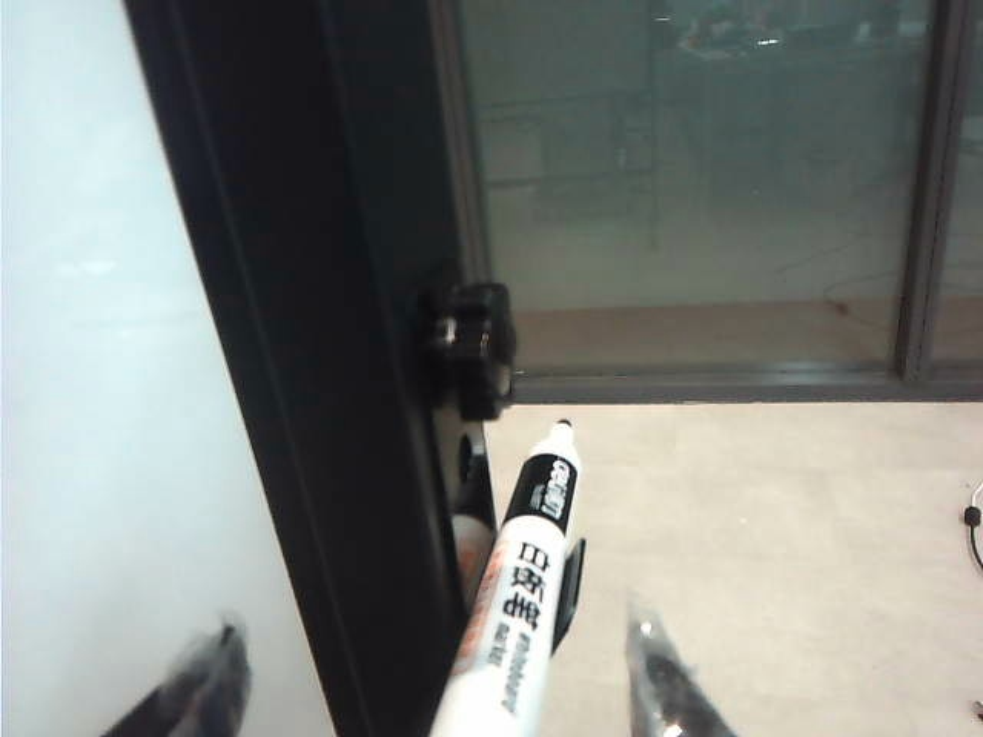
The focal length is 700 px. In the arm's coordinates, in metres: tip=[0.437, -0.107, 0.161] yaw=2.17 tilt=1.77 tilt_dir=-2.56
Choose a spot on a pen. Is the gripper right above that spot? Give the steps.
Pen: at (516, 607)
Where the gripper would land: (445, 711)
Offset right in the image ≈ 0.010 m
Offset up in the image ≈ 0.020 m
Image right, in the arm's axes = (cos(yaw), sin(yaw)) = (cos(2.17), sin(2.17)) = (-0.564, 0.826)
Image up, in the arm's axes = (-sin(yaw), cos(yaw)) = (-0.826, -0.564)
Move = offset right × image right + offset up × image up = 0.010 × (-0.564, 0.826) + 0.020 × (-0.826, -0.564) = (-0.022, -0.003) m
Goal = tip + move = (0.437, -0.107) + (-0.022, -0.003) = (0.415, -0.110) m
Distance to move = √((-0.022)² + (-0.003)²) = 0.022 m
Lined up (within 0.02 m)? 0.022 ≥ 0.02, so no
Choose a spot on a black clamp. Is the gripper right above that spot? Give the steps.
Black clamp: at (472, 346)
Where the gripper would land: (445, 711)
Offset right in the image ≈ 0.007 m
Offset up in the image ≈ 0.022 m
Image right, in the arm's axes = (cos(yaw), sin(yaw)) = (cos(2.17), sin(2.17)) = (-0.564, 0.826)
Image up, in the arm's axes = (-sin(yaw), cos(yaw)) = (-0.826, -0.564)
Move = offset right × image right + offset up × image up = 0.007 × (-0.564, 0.826) + 0.022 × (-0.826, -0.564) = (-0.022, -0.007) m
Goal = tip + move = (0.437, -0.107) + (-0.022, -0.007) = (0.415, -0.114) m
Distance to move = √((-0.022)² + (-0.007)²) = 0.023 m
Lined up (within 0.02 m)? 0.023 ≥ 0.02, so no
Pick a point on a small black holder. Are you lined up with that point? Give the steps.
Small black holder: at (567, 591)
Where the gripper would land: (445, 711)
Offset right in the image ≈ 0.019 m
Offset up in the image ≈ 0.031 m
Image right, in the arm's axes = (cos(yaw), sin(yaw)) = (cos(2.17), sin(2.17)) = (-0.564, 0.826)
Image up, in the arm's axes = (-sin(yaw), cos(yaw)) = (-0.826, -0.564)
Move = offset right × image right + offset up × image up = 0.019 × (-0.564, 0.826) + 0.031 × (-0.826, -0.564) = (-0.036, -0.002) m
Goal = tip + move = (0.437, -0.107) + (-0.036, -0.002) = (0.401, -0.109) m
Distance to move = √((-0.036)² + (-0.002)²) = 0.036 m
Lined up (within 0.02 m)? 0.036 ≥ 0.02, so no
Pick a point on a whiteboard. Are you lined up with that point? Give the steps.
Whiteboard: at (92, 384)
Where the gripper would land: (445, 711)
Offset right in the image ≈ -0.065 m
Offset up in the image ≈ 0.040 m
Image right, in the arm's axes = (cos(yaw), sin(yaw)) = (cos(2.17), sin(2.17)) = (-0.564, 0.826)
Image up, in the arm's axes = (-sin(yaw), cos(yaw)) = (-0.826, -0.564)
Move = offset right × image right + offset up × image up = -0.065 × (-0.564, 0.826) + 0.040 × (-0.826, -0.564) = (0.004, -0.076) m
Goal = tip + move = (0.437, -0.107) + (0.004, -0.076) = (0.441, -0.183) m
Distance to move = √(0.004² + (-0.076)²) = 0.076 m
Lined up (within 0.02 m)? 0.076 ≥ 0.02, so no
